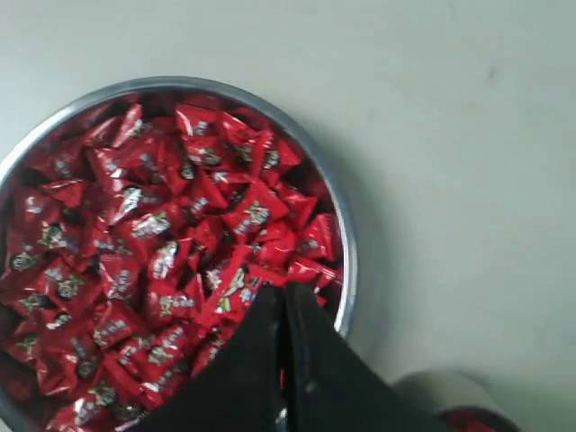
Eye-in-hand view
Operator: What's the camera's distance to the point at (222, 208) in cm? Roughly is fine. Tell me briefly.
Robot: 28 centimetres or so.
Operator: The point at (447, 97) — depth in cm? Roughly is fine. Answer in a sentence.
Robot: I'd estimate 30 centimetres.
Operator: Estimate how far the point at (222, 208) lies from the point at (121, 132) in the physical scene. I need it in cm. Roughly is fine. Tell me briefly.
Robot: Around 8 centimetres, point to point.
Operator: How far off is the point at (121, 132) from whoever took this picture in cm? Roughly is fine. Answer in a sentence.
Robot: The camera is 28 centimetres from the point at (121, 132).
